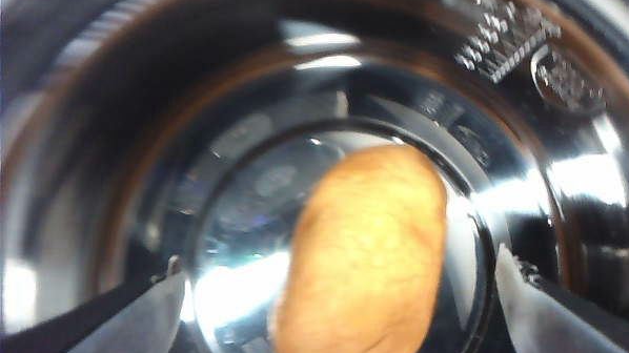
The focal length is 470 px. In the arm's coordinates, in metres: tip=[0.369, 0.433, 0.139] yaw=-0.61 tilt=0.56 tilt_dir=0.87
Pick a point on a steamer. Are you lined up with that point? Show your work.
Steamer: at (547, 171)
Spot straight below the gripper: (343, 270)
Gap right in the image ≈ 0.078 m
Gap up in the image ≈ 0.037 m
Image right, in the arm's axes = (cos(yaw), sin(yaw)) = (cos(-0.61), sin(-0.61)) = (0.820, -0.573)
Image up, in the arm's axes = (-sin(yaw), cos(yaw)) = (0.573, 0.820)
Move = gap right × image right + gap up × image up = 0.078 × (0.820, -0.573) + 0.037 × (0.573, 0.820) = (0.085, -0.014) m
Target = tip + move = (0.369, 0.433) + (0.085, -0.014) = (0.454, 0.419) m
Distance to move = √(0.085² + (-0.014)²) = 0.086 m
Lined up (within 0.02 m)? 0.086 ≥ 0.02, so no
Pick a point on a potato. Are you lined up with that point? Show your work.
Potato: at (363, 265)
Spot straight below the gripper: (343, 270)
Gap right in the image ≈ 0.006 m
Gap up in the image ≈ 0.002 m
Image right, in the arm's axes = (cos(yaw), sin(yaw)) = (cos(-0.61), sin(-0.61)) = (0.820, -0.573)
Image up, in the arm's axes = (-sin(yaw), cos(yaw)) = (0.573, 0.820)
Move = gap right × image right + gap up × image up = 0.006 × (0.820, -0.573) + 0.002 × (0.573, 0.820) = (0.006, -0.002) m
Target = tip + move = (0.369, 0.433) + (0.006, -0.002) = (0.375, 0.431) m
Distance to move = √(0.006² + (-0.002)²) = 0.006 m
Lined up (within 0.02 m)? 0.006 < 0.02, so yes
